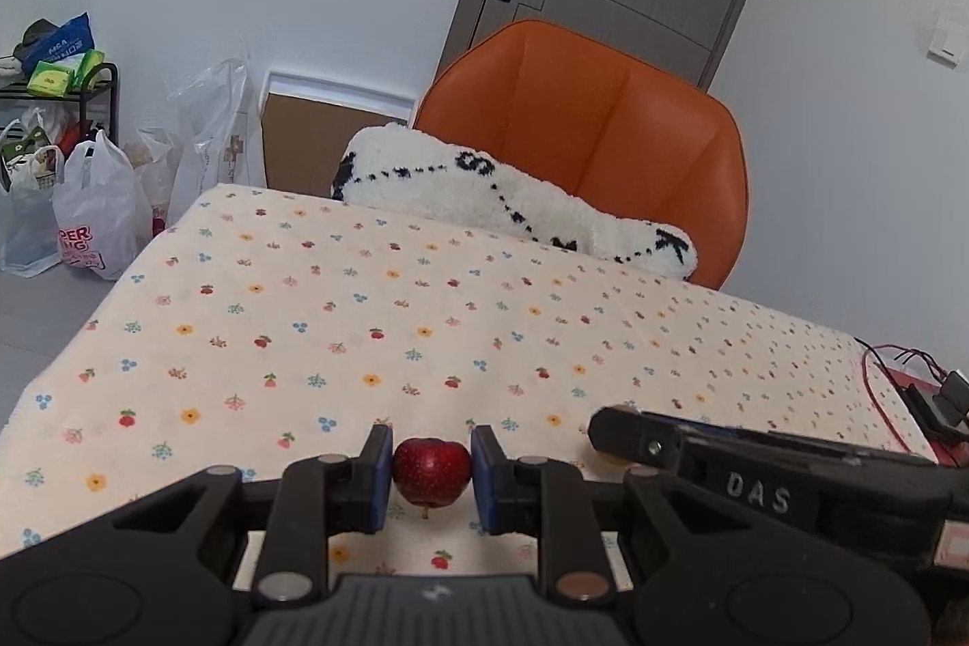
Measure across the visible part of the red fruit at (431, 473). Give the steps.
Real size ≈ 2.0 cm
Edge pixels: (431, 438), (431, 507)
Size in the image = 507 − 438 = 69 px
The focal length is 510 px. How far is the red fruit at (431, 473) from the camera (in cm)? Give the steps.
Distance = focal length × real size / size in the image = 510 × 2.0 / 69 = 14.8 cm
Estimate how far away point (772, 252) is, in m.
1.124
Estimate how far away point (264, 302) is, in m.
0.241
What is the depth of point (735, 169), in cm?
58.5
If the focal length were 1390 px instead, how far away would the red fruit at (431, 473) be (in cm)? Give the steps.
Distance = focal length × real size / size in the image = 1390 × 2.0 / 69 = 40.3 cm
